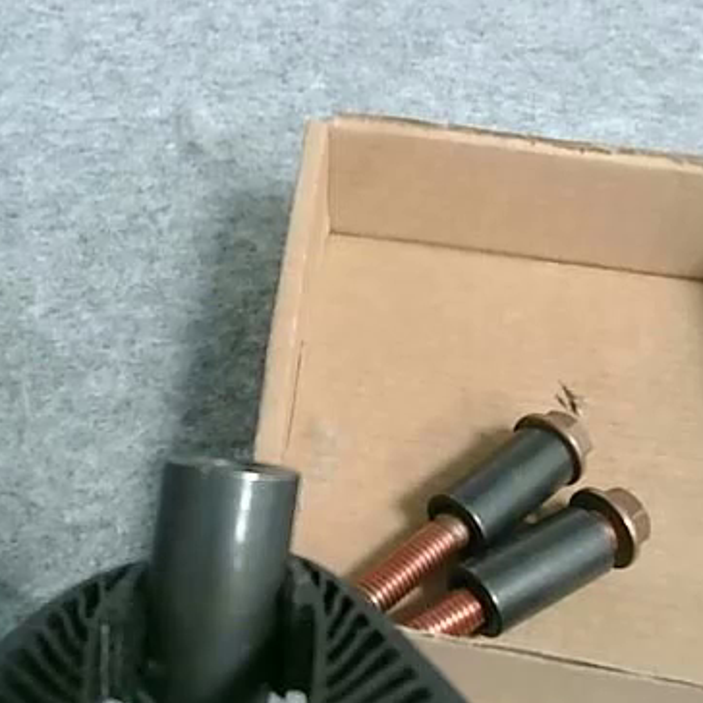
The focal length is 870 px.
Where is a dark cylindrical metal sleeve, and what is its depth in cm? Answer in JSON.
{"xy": [215, 576], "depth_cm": 10.8}
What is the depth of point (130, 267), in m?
0.256
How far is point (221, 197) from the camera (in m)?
0.280
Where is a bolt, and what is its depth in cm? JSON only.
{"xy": [545, 454], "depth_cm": 20.3}
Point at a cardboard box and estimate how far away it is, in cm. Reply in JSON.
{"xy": [476, 277], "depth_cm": 26.1}
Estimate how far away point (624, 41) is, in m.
0.360
